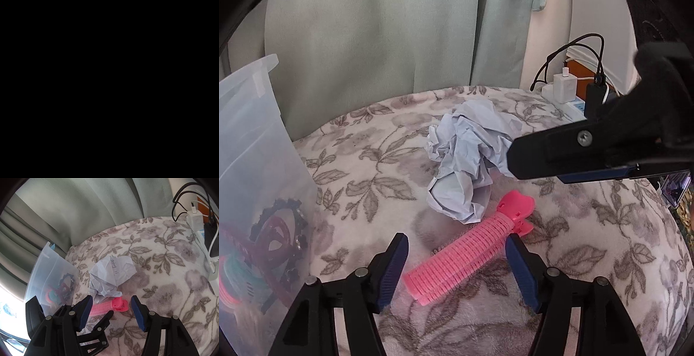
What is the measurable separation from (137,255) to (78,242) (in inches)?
13.07

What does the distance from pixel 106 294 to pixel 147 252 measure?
14.0 centimetres

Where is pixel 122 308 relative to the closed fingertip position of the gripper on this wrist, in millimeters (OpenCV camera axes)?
(20, 29, 24)

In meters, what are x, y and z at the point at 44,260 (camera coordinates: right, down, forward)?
(-0.182, -0.039, 0.175)

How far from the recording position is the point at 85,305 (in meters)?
0.09

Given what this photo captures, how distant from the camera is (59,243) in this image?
38.5cm

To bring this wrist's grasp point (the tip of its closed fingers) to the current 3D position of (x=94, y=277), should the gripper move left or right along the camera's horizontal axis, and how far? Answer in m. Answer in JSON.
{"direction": "left", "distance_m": 0.028}

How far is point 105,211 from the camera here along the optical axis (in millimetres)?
237

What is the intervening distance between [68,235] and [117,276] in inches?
14.80

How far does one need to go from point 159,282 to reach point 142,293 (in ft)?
0.13

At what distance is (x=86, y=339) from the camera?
0.340ft

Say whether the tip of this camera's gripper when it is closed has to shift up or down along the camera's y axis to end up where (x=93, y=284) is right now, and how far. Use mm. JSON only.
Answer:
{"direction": "up", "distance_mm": 20}

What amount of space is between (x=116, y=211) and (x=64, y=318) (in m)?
0.30

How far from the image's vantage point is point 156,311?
4.98 inches

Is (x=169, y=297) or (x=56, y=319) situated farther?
(x=169, y=297)

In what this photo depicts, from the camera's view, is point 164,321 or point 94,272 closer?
point 164,321

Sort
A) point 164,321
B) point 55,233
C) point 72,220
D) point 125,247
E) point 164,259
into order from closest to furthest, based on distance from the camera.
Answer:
point 164,321 < point 164,259 < point 125,247 < point 72,220 < point 55,233

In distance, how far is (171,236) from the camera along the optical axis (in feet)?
0.54

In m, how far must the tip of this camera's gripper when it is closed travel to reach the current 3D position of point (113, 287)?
0.01

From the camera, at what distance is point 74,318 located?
68mm

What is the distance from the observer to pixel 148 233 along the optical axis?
21.1 centimetres

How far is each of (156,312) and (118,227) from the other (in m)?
0.29

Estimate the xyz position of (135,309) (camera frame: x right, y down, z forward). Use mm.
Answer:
(31, 44, 95)

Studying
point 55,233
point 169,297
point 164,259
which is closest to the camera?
point 169,297

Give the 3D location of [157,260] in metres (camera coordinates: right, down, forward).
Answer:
(0.104, -0.031, 0.167)

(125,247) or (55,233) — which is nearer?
(125,247)

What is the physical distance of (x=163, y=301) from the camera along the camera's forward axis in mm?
127
